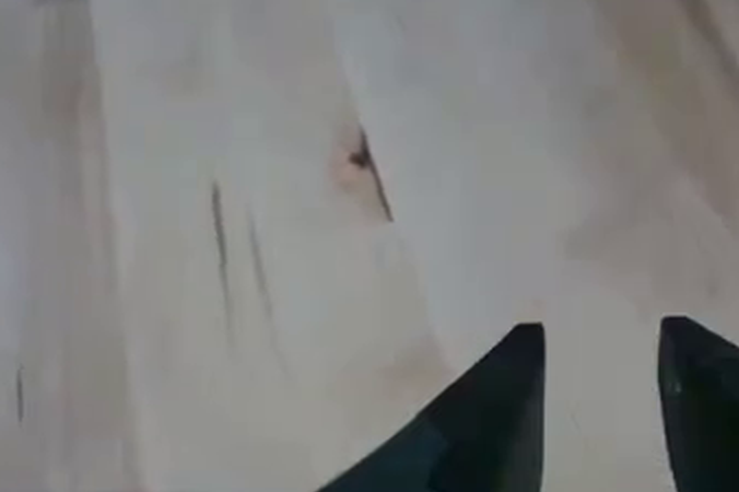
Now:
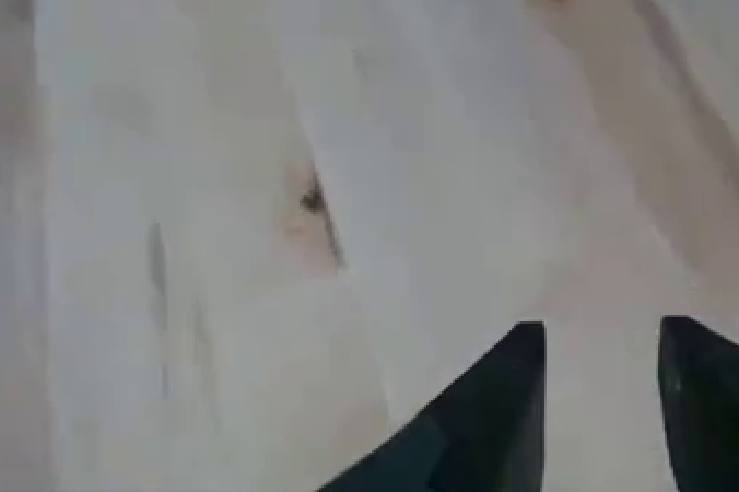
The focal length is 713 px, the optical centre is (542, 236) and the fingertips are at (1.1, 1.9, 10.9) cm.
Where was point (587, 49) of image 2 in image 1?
[618, 12]
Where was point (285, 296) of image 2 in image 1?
[340, 249]
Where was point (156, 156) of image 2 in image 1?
[212, 118]
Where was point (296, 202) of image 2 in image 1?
[345, 157]
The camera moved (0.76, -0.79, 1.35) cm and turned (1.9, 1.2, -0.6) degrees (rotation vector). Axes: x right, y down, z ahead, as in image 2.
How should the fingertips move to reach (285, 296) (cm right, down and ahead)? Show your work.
In image 1: (340, 249)
Lens distortion: small
Corrected for the turn = (340, 249) rotated by (-1.9, -1.2, 0.6) degrees = (323, 271)
Shift in x = 323 - 285 = 38 px
Pixels from centre = 323 - 542 = -219 px
Depth = (focal length * move right - pixels from centre * move ahead) / shift = (713 * 0.76 - (-219) * 1.35) / 38 = (541.88 - (-295.65)) / 38 = 837.53 / 38 = 22.0 cm
Right of the camera = (x - centre x) * depth / focal length = (285 - 542) * 22.0 / 713 = -7.9 cm
Down from the camera = (y - centre y) * depth / focal length = (296 - 236) * 22.0 / 713 = 1.9 cm
Offset = (right, down, depth) - fingertips = (-7.9, 1.9, 22.0) - (1.1, 1.9, 10.9) = (-9.0, 0.0, 11.1) cm
If I closed now, would that point be between the fingertips? no
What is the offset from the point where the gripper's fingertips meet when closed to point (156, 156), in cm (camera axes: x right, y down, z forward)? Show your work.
In image 1: (212, 118)
Lens distortion: small
Corrected for the turn = (212, 118) rotated by (-1.9, -1.2, 0.6) degrees = (197, 138)
Shift in x = 197 - 156 = 41 px
Pixels from centre = 197 - 542 = -345 px
Depth = (focal length * move right - pixels from centre * move ahead) / shift = (713 * 0.76 - (-345) * 1.35) / 41 = (541.88 - (-465.75)) / 41 = 1007.63 / 41 = 24.6 cm
Right of the camera: about -13.5 cm
Down from the camera: about -2.8 cm
Offset = (right, down, depth) - fingertips = (-13.5, -2.8, 24.6) - (1.1, 1.9, 10.9) = (-14.6, -4.7, 13.7) cm
If I closed now, would that point be between the fingertips? no
